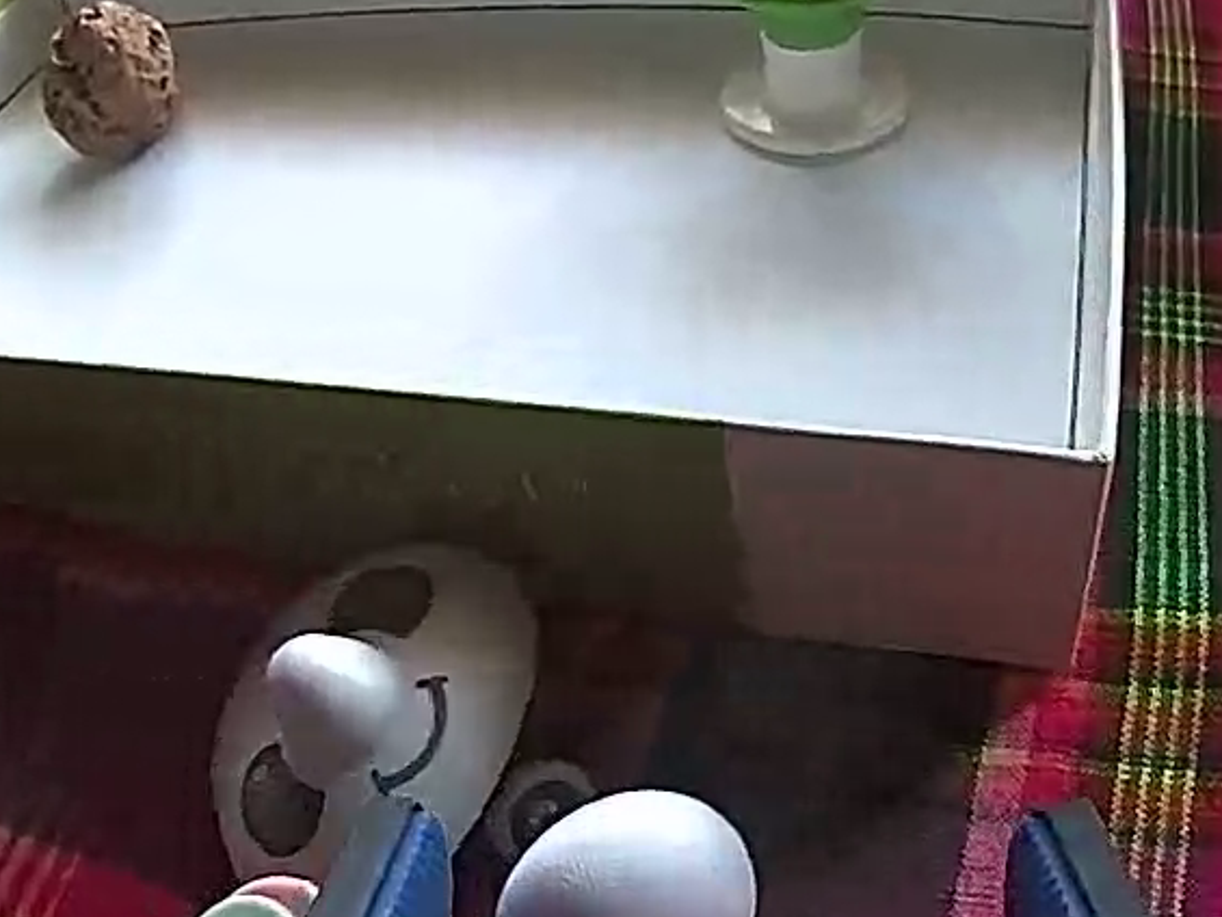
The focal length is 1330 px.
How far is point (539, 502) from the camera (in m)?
0.14
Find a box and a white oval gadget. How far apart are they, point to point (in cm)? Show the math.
Box: at (455, 260), depth ≈ 21.1 cm
White oval gadget: at (634, 896), depth ≈ 11.5 cm
Offset in the image plane ≈ 8.2 cm
Depth offset = 21.1 − 11.5 = 9.6 cm
Distance = √(offset in the image plane² + depth offset²) = √(8.2² + 9.6²) = 12.6 cm
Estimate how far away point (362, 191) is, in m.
0.23
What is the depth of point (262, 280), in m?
0.21
